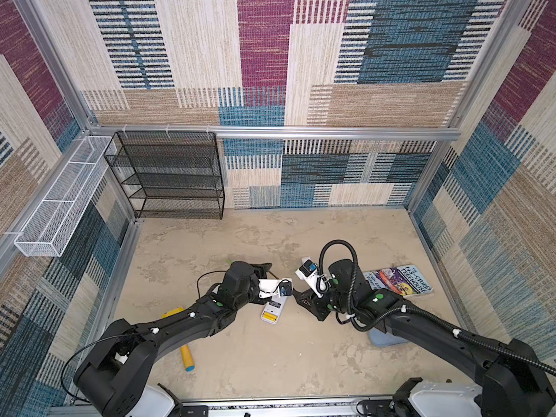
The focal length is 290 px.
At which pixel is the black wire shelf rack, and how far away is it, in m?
(162, 175), 1.130 m
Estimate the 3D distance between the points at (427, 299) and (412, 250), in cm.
22.7
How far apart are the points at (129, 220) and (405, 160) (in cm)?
115.4
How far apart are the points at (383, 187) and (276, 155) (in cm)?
47.4
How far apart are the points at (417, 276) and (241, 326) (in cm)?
62.2
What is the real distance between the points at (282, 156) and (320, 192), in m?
0.246
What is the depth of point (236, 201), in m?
1.243
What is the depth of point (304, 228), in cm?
117.4
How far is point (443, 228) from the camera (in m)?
1.069
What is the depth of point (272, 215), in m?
1.220
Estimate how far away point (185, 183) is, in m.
1.168
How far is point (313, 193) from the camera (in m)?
1.225
